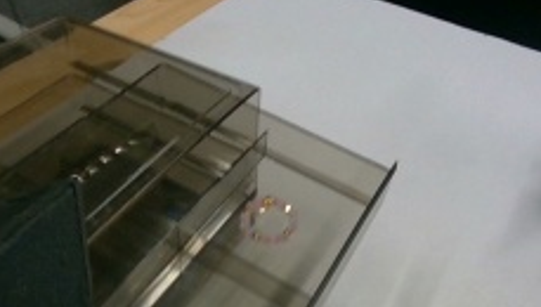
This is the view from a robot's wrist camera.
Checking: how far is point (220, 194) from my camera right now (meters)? Estimated at 0.240 m.
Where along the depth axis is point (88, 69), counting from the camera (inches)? It's about 12.3 in away.
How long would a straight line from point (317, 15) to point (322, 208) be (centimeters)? They're about 32.3 cm apart.
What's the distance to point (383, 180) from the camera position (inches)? About 8.8 in.
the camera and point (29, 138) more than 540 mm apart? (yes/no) No
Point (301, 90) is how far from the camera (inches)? About 17.2 in.
